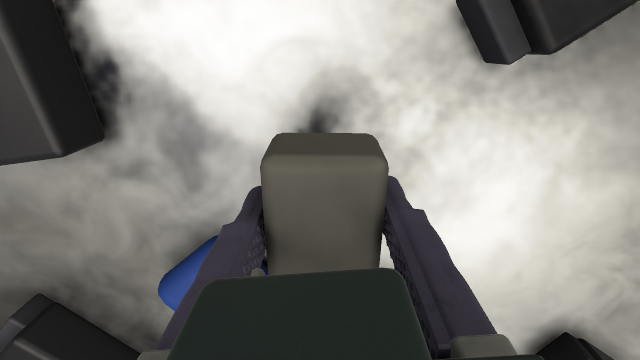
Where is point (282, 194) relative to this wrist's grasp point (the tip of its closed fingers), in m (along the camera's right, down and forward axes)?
(-0.016, -0.002, -0.044)

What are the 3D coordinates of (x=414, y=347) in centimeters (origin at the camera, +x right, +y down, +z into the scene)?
(1.1, 1.9, 3.6)

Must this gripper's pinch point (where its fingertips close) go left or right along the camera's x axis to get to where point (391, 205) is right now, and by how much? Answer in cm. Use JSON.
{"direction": "right", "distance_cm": 2.8}

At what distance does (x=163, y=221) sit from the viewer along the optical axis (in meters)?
0.29

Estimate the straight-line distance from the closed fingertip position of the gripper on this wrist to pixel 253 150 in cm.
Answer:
11.5

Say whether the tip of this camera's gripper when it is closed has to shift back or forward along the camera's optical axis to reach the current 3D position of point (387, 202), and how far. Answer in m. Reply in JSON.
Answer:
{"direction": "back", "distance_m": 0.032}

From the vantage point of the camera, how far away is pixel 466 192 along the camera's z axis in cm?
27.5

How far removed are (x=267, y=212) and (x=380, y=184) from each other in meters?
0.04

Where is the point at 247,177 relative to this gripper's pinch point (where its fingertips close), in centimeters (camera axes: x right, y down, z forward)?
(-6.3, -1.0, 10.4)

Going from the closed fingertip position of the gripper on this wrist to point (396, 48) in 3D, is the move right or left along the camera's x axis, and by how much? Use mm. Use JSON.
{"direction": "right", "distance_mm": 53}

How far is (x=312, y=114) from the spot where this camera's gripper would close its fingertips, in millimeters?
102

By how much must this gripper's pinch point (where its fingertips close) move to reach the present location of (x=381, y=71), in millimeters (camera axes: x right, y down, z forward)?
(43, -88, 71)

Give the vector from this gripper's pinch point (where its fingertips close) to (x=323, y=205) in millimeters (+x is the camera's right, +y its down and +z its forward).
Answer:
(-1, 2, -43)

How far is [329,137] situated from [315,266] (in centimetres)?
5.6

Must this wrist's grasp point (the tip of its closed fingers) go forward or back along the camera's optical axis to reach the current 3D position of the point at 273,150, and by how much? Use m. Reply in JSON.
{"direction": "back", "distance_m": 0.041}

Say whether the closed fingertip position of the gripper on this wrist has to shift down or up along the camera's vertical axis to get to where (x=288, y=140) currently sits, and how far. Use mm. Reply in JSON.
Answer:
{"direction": "up", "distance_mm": 25}

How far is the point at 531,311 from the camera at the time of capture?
322mm

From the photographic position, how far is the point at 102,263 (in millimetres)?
307

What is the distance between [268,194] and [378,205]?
43 mm

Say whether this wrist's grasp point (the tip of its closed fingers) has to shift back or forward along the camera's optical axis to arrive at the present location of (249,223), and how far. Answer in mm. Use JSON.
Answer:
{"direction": "back", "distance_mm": 37}
